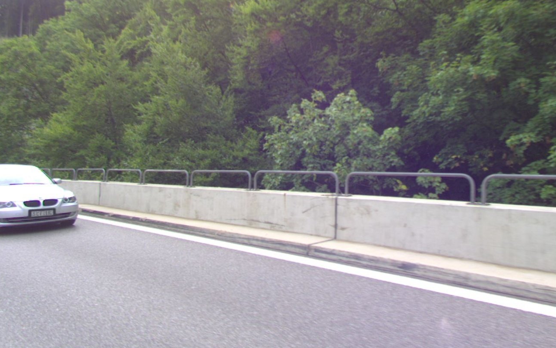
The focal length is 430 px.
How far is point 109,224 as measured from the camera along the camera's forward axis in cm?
1100

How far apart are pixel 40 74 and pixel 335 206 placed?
38.0 metres

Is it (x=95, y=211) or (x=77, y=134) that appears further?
(x=77, y=134)

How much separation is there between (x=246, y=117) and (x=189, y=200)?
7.85 m

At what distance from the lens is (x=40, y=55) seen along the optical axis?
3806cm

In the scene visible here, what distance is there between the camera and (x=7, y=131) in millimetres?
43812

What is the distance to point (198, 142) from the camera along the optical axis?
15.7 meters

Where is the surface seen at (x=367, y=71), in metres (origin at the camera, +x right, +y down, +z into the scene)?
(3.06, -3.41, 14.33)

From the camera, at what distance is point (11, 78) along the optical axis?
36464 mm

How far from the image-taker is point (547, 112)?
26.5 feet

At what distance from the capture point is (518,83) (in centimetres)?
838

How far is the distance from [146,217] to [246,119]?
7676 millimetres

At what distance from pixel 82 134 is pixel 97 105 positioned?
177 cm

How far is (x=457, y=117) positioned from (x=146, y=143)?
13.9 meters

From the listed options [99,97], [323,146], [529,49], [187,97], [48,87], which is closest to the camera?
[529,49]

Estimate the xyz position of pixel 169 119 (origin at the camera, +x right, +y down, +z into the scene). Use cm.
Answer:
(-379, -188, 1576)

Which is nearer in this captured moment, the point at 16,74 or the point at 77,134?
the point at 77,134

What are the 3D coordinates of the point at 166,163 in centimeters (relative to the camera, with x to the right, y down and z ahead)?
(-379, -38, 1534)

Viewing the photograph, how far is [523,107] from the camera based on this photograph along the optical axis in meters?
9.05

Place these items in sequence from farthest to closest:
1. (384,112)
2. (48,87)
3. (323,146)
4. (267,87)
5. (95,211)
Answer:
(48,87), (267,87), (95,211), (384,112), (323,146)

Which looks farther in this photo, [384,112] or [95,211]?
[95,211]

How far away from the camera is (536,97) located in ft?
30.0

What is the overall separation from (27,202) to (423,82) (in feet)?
33.7
